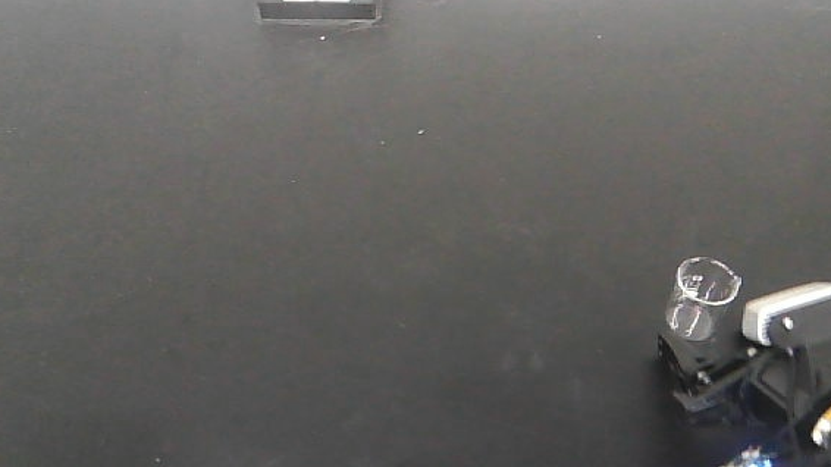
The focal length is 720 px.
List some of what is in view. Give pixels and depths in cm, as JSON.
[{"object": "small clear glass beaker", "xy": [704, 285], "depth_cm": 61.7}]
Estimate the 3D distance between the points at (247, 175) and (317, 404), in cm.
28.6
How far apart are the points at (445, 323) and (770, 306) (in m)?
0.268
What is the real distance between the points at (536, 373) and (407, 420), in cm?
11.2
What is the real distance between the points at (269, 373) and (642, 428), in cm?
30.2
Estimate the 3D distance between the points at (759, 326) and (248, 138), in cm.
56.7
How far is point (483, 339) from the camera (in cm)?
61.7
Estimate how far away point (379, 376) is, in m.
0.591
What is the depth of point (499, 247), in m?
0.685
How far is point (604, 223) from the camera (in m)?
0.700
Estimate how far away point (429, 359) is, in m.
0.602
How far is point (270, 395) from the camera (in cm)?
58.0
